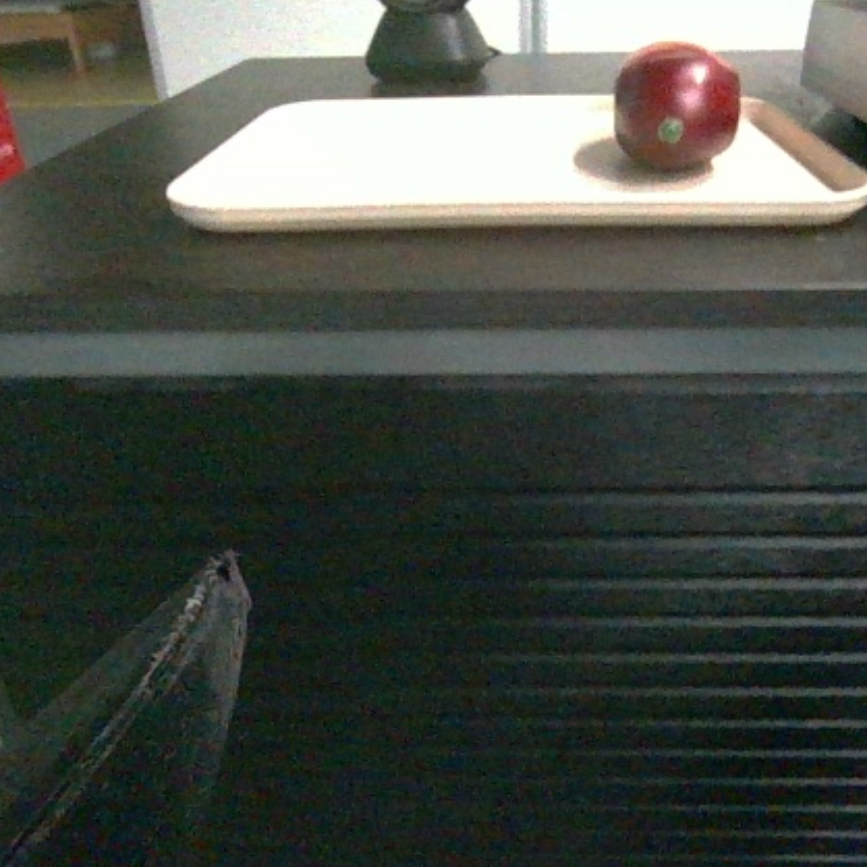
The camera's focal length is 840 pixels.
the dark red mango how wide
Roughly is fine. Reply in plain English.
Looks like 58 mm.
